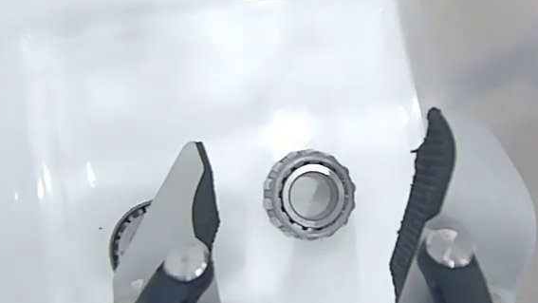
width of the small ribbed metal bearing @ (307,187)? Use cm. Leave out the unit. Answer: 3.7
